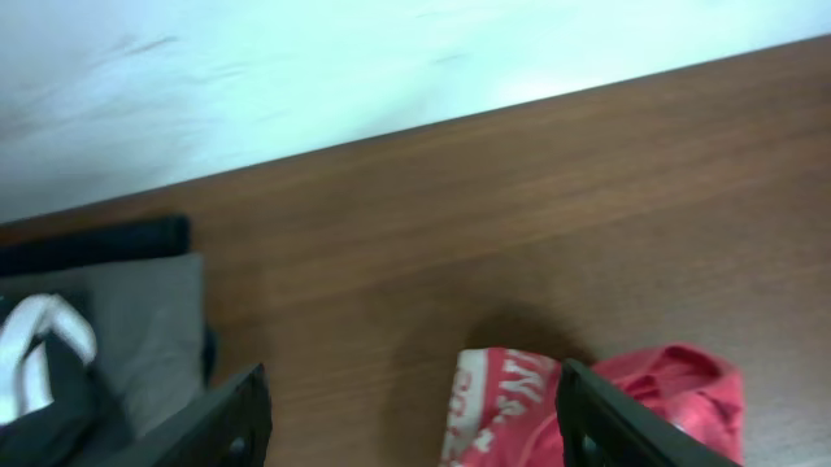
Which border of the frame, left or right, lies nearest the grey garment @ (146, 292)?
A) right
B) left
B)
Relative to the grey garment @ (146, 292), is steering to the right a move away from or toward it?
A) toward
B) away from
B)
